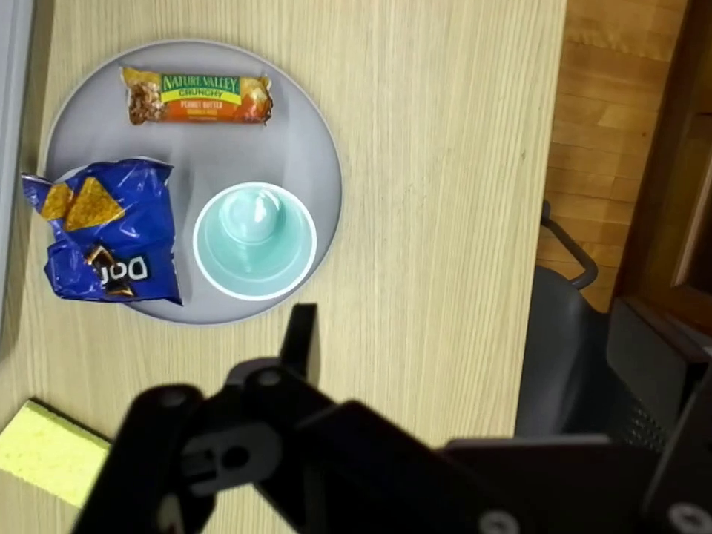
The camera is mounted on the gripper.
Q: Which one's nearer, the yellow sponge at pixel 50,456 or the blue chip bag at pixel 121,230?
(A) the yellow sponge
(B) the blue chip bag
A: B
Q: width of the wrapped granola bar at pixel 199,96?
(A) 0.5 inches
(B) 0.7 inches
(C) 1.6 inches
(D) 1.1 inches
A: C
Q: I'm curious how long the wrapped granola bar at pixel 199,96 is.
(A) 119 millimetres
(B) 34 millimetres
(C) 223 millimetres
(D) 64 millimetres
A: A
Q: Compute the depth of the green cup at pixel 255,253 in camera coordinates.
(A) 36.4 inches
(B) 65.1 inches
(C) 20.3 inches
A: C
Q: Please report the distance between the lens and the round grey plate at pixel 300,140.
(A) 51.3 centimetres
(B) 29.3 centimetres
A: A
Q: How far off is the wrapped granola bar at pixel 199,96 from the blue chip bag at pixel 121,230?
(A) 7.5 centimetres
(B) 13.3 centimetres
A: B
